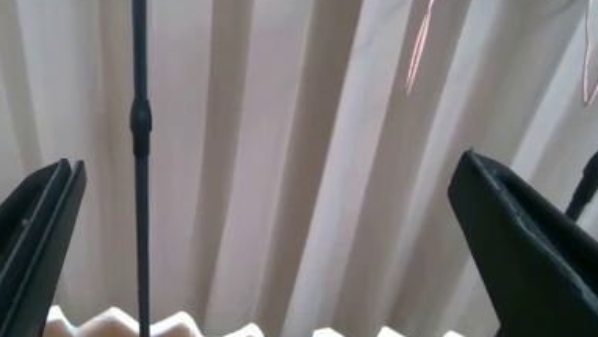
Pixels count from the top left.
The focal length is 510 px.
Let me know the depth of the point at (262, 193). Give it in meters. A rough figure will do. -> 1.17 m
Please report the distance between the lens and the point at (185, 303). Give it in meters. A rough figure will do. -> 1.37 m
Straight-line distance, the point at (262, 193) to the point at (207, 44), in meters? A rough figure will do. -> 0.36 m
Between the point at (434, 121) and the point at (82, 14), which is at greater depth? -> the point at (434, 121)
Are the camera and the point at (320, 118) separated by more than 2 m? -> nope
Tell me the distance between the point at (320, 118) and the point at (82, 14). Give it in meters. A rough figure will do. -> 0.50 m
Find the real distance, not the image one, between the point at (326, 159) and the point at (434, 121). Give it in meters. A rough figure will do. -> 0.23 m
